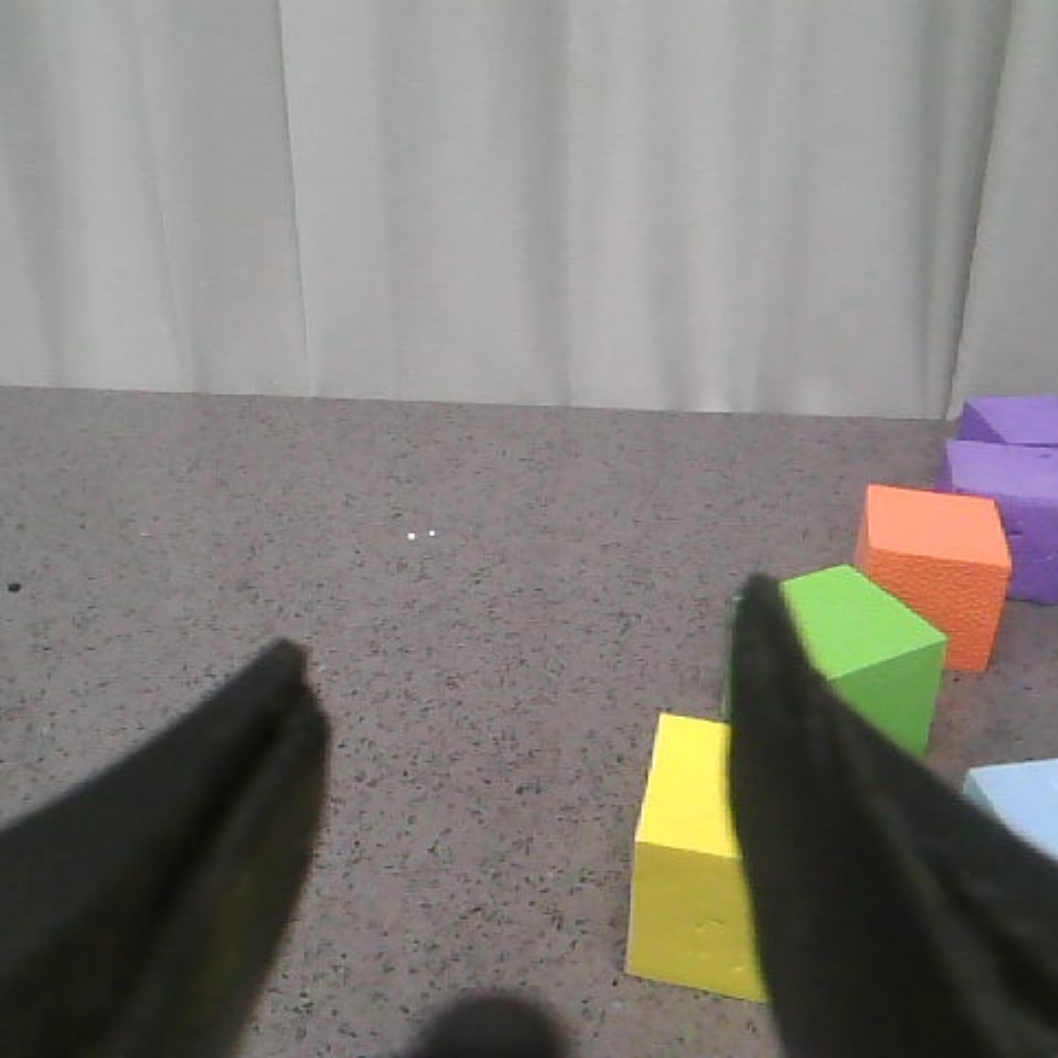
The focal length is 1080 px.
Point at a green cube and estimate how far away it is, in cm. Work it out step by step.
Position in the image: (878, 651)
Edges: (785, 583), (936, 701)
Size in the image = √((936 − 785)² + (701 − 583)²) = 192 px
Actual size ≈ 7.4 cm
Distance = focal length × actual size ÷ size in the image = 1080 × 7.4 ÷ 192 = 41.6 cm
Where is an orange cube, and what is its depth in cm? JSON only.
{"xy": [935, 549], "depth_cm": 48.5}
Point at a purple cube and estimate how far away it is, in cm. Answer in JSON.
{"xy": [1028, 479], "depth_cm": 54.6}
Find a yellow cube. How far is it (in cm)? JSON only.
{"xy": [691, 909], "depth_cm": 33.9}
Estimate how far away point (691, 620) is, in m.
0.538
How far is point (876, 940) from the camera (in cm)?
8.2
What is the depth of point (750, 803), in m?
0.108
